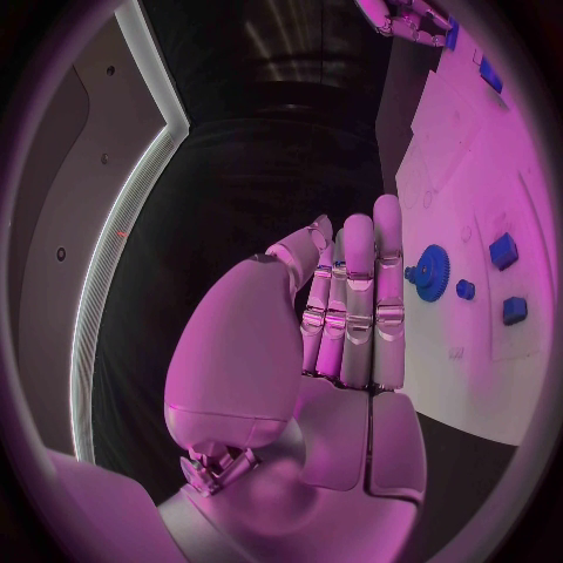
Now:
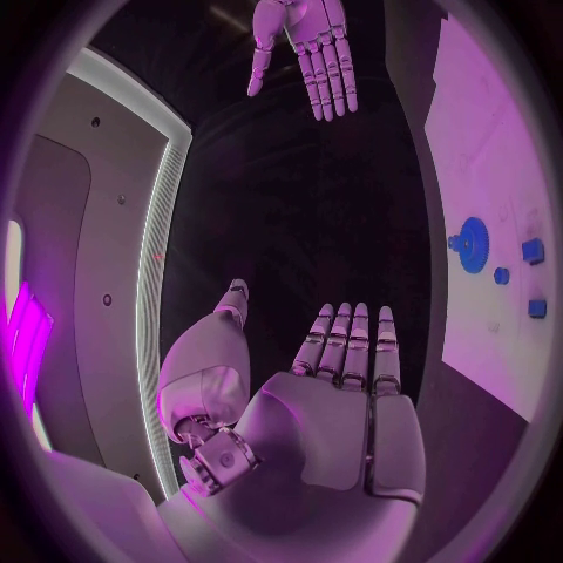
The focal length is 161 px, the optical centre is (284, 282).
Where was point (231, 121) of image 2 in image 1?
[228, 133]
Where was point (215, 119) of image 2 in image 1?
[214, 125]
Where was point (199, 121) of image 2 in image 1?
[200, 121]
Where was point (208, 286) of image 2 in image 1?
[161, 283]
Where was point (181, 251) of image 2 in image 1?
[144, 238]
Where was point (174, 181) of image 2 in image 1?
[158, 166]
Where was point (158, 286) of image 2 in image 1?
[113, 265]
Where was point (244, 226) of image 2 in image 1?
[211, 234]
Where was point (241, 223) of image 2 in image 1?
[208, 230]
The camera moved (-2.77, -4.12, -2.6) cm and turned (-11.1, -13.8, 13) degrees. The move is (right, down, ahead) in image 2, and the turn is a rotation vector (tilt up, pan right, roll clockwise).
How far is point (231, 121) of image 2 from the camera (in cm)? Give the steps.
Match in image 1: (228, 133)
Lens distortion: too large to triangulate
Depth by eye ≈ 92.9 cm
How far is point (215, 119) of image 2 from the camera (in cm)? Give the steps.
Match in image 1: (214, 125)
Lens distortion: too large to triangulate
Depth by eye ≈ 102.7 cm
